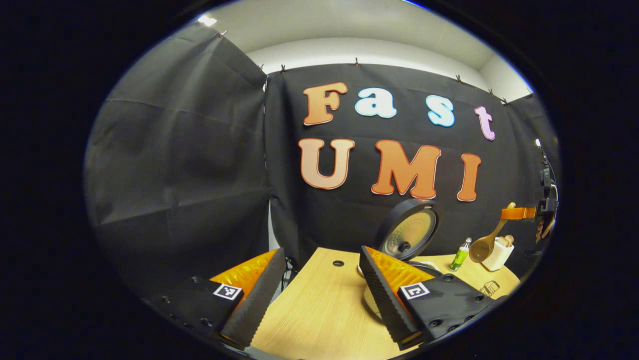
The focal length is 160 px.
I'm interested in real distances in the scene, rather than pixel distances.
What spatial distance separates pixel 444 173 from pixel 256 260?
962mm

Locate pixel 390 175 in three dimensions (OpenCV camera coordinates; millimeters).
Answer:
(378, -39, 792)

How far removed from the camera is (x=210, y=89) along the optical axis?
506 mm

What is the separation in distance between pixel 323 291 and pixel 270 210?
73.0cm

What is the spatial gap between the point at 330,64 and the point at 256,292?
131.9 centimetres

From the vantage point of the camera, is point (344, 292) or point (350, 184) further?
point (350, 184)

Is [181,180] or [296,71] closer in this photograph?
[181,180]

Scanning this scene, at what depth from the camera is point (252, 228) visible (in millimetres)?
877

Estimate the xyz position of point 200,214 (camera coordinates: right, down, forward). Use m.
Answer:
(-0.494, 0.153, 0.517)

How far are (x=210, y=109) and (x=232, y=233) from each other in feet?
2.326

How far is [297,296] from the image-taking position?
1.388 ft

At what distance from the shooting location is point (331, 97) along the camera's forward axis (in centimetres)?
87.1

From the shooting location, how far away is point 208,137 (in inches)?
22.35

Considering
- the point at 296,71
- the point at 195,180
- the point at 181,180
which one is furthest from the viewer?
the point at 296,71

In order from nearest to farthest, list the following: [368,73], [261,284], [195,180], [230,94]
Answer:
[261,284], [195,180], [230,94], [368,73]

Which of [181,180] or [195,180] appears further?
[195,180]

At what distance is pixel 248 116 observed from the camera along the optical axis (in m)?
0.846

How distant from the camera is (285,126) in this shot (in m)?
1.014

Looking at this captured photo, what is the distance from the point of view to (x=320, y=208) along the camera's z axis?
972mm

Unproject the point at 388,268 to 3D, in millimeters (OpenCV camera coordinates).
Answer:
(53, 75, 98)

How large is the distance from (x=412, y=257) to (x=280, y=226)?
882mm

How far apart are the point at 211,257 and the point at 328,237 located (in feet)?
2.326

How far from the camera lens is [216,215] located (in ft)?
1.987
